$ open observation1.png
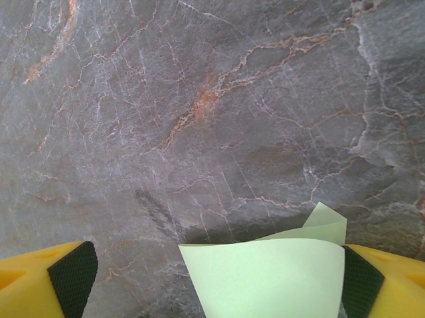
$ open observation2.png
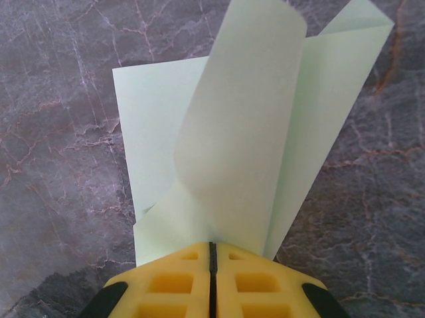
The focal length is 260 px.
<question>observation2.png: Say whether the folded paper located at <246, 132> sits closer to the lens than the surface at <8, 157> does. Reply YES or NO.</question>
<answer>YES</answer>
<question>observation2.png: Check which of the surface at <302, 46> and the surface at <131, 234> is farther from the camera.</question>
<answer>the surface at <131, 234></answer>
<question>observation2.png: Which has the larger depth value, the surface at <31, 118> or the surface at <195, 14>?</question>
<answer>the surface at <31, 118></answer>
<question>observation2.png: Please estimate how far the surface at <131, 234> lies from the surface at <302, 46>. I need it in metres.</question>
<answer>about 0.097 m</answer>
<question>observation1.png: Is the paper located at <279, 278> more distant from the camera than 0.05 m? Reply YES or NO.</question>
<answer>YES</answer>
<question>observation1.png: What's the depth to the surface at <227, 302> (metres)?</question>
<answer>about 0.124 m</answer>
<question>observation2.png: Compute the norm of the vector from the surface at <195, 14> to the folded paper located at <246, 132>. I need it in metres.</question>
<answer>about 0.038 m</answer>
